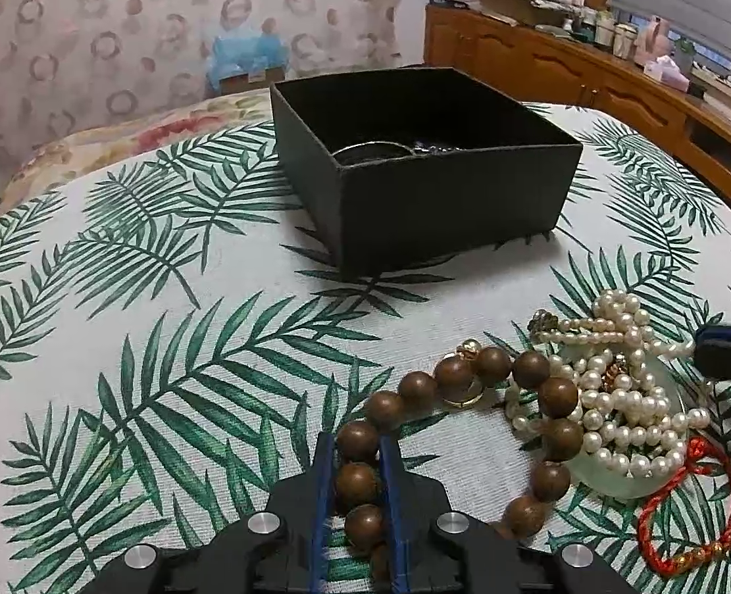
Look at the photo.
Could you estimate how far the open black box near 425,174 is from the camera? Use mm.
152 mm or so.
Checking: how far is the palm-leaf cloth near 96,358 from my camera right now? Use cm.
The depth is 14.9 cm.
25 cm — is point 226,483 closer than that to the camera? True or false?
True
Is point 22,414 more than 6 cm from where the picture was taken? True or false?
True
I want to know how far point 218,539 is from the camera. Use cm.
Roughly 6.7 cm.
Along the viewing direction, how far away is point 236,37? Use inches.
Approximately 63.3 in.
